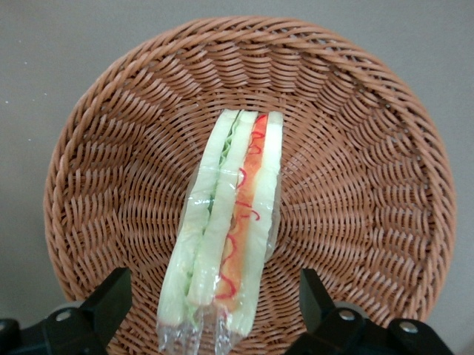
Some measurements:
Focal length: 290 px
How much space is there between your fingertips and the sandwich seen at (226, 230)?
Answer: 0.030 meters
